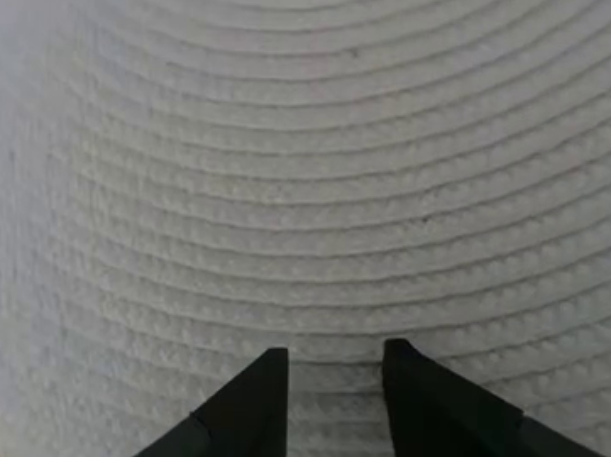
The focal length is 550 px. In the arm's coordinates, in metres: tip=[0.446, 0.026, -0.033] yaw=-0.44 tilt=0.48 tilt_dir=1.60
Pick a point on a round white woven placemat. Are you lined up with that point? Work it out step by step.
Round white woven placemat: at (139, 173)
Spot straight below the gripper: (343, 375)
Error right in the picture ≈ -0.044 m
Error up in the picture ≈ 0.044 m
Picture right, in the arm's axes = (cos(yaw), sin(yaw)) = (cos(-0.44), sin(-0.44)) = (0.905, -0.426)
Picture up, in the arm's axes = (-sin(yaw), cos(yaw)) = (0.426, 0.905)
Move = error right * picture right + error up * picture up = -0.044 * (0.905, -0.426) + 0.044 * (0.426, 0.905) = (-0.021, 0.059) m
Target = tip + move = (0.446, 0.026) + (-0.021, 0.059) = (0.425, 0.085) m
Distance to move = sqrt((-0.021)^2 + 0.059^2) = 0.063 m
Lined up (within 0.02 m)? 0.063 >= 0.02, so no
